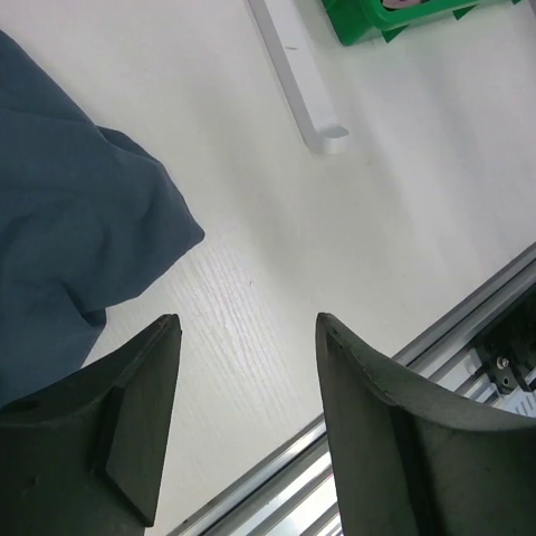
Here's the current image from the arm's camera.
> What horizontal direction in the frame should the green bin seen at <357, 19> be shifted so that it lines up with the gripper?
left
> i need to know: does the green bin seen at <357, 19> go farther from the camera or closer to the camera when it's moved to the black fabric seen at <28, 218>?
closer
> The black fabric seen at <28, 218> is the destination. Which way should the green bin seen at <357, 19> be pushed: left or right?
left
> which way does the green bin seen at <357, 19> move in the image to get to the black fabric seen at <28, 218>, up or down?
down
